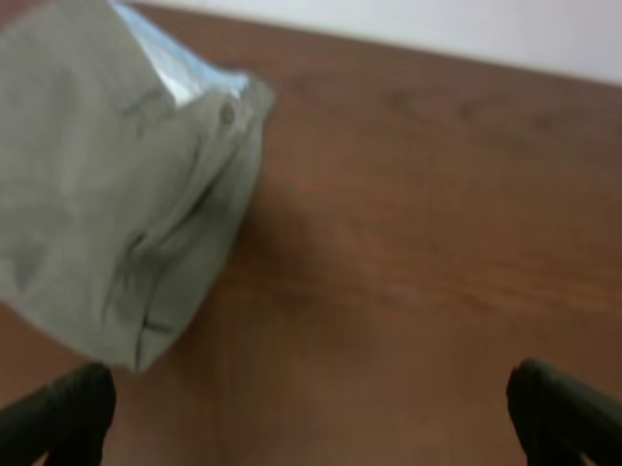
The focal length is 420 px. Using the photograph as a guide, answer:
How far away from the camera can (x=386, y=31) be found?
0.52 metres

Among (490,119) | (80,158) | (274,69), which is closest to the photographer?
(80,158)

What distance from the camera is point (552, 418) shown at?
0.259 ft

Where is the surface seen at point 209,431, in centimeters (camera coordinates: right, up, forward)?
(-7.0, -13.7, 28.8)

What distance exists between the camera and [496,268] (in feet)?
1.33

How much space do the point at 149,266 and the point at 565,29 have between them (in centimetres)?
56.7

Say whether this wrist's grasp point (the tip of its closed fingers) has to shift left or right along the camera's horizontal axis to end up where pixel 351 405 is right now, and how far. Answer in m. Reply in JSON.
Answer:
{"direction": "right", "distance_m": 0.031}

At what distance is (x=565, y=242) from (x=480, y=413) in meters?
0.22

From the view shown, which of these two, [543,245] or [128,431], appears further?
[543,245]

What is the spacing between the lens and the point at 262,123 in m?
0.42

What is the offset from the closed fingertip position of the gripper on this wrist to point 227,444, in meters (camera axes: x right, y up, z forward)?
(-0.057, -0.111, 0.192)

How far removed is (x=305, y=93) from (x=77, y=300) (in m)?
0.31

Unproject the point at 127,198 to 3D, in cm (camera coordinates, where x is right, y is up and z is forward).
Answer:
(-13.1, 2.5, 30.1)

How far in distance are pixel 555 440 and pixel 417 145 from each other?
0.41 metres

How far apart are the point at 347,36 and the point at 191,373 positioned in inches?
17.02

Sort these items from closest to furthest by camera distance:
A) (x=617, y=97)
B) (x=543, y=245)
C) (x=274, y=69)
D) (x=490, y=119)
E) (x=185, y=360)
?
(x=185, y=360) → (x=543, y=245) → (x=274, y=69) → (x=490, y=119) → (x=617, y=97)

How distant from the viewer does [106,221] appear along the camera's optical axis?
0.29 m

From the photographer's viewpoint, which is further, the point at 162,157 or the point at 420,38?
the point at 420,38

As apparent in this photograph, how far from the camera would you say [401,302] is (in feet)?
1.20

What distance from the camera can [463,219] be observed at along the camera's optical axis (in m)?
0.43

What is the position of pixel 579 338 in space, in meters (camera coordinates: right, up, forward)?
(0.251, -0.099, 0.388)

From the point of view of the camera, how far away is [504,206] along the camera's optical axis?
1.466ft

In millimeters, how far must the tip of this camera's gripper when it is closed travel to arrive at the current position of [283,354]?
238

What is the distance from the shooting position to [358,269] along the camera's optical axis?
0.37 metres

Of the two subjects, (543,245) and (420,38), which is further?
(420,38)

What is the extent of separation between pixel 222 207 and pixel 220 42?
233mm

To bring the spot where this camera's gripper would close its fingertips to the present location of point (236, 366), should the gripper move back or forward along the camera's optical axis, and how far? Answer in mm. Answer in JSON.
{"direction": "forward", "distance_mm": 217}
